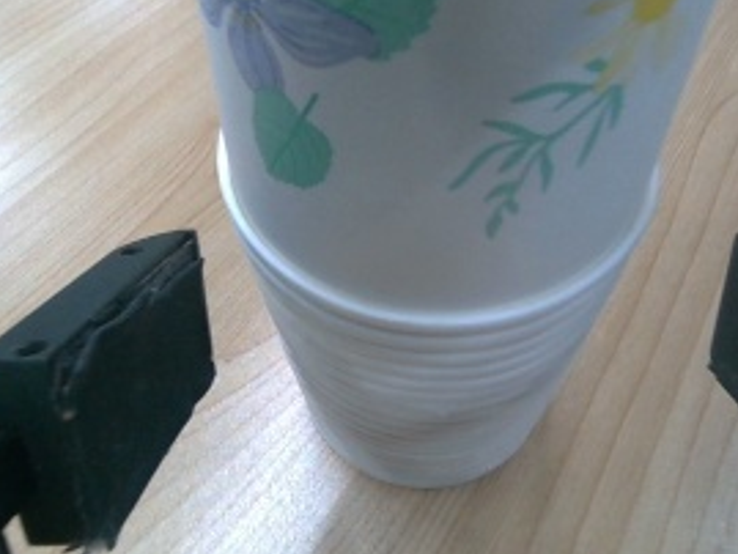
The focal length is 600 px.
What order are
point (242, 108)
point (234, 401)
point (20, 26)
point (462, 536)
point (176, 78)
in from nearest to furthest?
point (242, 108)
point (462, 536)
point (234, 401)
point (176, 78)
point (20, 26)

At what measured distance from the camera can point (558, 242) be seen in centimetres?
7.2

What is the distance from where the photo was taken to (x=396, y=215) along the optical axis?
0.067 m

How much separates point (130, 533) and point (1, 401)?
0.111 meters

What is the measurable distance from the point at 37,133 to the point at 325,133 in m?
0.221

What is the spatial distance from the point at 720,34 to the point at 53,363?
30.3 centimetres

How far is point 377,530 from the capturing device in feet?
0.519

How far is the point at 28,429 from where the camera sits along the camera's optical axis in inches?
2.69

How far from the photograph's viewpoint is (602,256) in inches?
3.07

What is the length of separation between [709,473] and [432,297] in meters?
0.131

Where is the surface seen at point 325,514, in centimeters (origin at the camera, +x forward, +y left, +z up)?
(16.1, 1.1, -6.3)

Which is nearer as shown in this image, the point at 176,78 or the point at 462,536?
the point at 462,536

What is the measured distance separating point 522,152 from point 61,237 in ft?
0.645

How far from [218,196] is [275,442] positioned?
3.73 inches

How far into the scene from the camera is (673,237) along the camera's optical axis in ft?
0.663

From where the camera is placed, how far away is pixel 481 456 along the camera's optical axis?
140 millimetres

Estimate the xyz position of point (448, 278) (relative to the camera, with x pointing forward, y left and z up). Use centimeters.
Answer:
(7.4, -1.0, 0.0)

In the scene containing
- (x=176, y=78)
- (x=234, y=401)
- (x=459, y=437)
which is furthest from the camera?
(x=176, y=78)

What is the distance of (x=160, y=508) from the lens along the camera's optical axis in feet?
0.541

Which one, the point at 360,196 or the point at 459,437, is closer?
the point at 360,196

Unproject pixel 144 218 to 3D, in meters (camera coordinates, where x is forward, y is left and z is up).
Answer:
(0.217, 0.078, 0.021)

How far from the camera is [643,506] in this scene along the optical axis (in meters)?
0.157

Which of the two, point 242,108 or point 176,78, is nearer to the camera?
point 242,108
